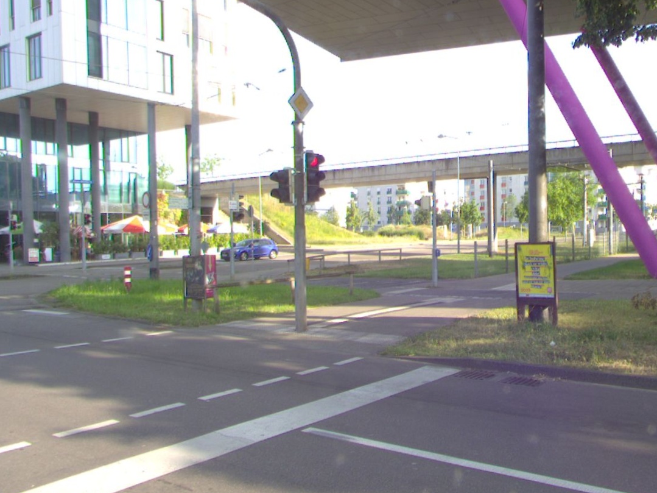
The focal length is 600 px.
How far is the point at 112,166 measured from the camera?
54845mm

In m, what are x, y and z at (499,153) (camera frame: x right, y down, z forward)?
(12.66, -6.65, 42.92)

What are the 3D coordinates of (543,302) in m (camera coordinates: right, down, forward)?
(3.52, 0.89, 9.40)

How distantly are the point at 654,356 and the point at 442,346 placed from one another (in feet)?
9.52

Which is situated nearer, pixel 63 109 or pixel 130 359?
pixel 130 359

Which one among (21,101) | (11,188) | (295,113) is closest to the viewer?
(295,113)

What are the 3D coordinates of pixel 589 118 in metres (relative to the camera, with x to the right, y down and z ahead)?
(8.54, -4.05, 18.52)

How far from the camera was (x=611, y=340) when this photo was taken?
25.8 ft

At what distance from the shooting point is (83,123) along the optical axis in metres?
53.2

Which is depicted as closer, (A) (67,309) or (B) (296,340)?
(B) (296,340)

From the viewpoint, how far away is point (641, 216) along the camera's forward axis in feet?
57.1

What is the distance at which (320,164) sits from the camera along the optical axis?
1035 centimetres

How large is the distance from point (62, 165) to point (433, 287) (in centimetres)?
3371

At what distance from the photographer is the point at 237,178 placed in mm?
62049

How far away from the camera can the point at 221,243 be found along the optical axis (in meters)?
52.5

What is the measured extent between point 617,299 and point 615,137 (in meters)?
29.2

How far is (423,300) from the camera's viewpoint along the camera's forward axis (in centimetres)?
1441

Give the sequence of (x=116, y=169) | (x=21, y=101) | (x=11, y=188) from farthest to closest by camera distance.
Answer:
(x=116, y=169) > (x=11, y=188) > (x=21, y=101)

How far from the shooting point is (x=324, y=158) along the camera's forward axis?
1029cm

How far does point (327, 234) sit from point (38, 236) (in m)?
31.6

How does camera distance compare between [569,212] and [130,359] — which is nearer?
[130,359]

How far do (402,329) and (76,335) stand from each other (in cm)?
537

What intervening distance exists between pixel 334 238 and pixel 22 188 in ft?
92.8
